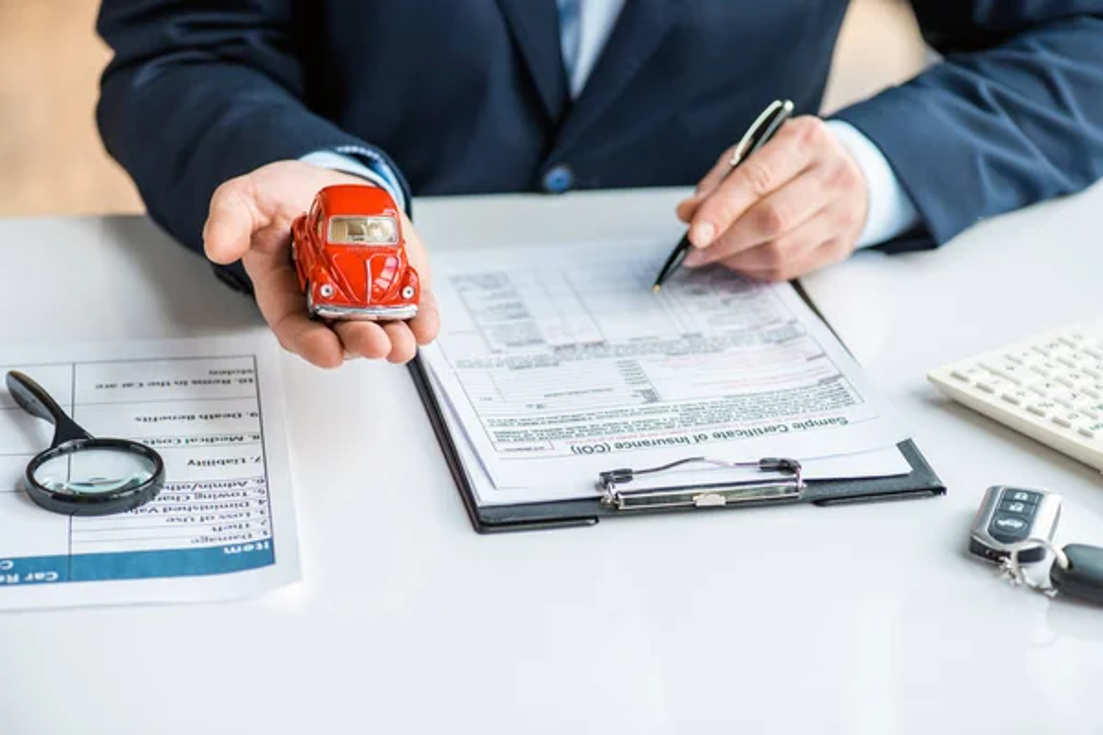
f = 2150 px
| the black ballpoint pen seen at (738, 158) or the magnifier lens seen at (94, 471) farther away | The black ballpoint pen. |
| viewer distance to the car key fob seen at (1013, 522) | 97.0 centimeters. |
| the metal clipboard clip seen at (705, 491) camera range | 98.3 centimeters. |
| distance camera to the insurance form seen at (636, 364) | 108.9 centimeters. |
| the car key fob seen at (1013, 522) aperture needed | 3.8 centimeters. |
